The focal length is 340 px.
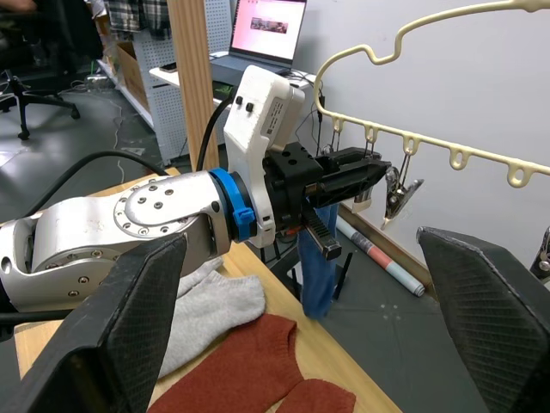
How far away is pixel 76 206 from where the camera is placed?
20.7 centimetres

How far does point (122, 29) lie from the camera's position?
4.689 feet

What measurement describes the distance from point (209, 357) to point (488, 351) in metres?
0.349

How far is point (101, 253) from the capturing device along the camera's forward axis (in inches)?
7.50

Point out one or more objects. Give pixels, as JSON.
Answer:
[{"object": "blue sock", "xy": [317, 262]}]

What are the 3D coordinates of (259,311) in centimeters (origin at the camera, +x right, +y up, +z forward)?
(-1.9, -13.1, 40.8)

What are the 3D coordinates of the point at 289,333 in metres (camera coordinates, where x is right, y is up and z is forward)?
(0.016, -0.153, 0.396)

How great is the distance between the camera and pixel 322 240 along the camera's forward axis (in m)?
0.223

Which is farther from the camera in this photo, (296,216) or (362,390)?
(362,390)

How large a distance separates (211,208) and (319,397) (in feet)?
0.804

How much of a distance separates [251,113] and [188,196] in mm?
68

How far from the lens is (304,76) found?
3.972ft

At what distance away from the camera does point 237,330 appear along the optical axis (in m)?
0.396

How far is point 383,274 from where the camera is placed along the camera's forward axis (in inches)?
52.66

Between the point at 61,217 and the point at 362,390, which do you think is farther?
the point at 362,390

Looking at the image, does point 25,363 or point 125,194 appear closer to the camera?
point 125,194

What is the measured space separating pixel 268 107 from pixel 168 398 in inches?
11.86

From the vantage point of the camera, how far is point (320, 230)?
0.756 feet
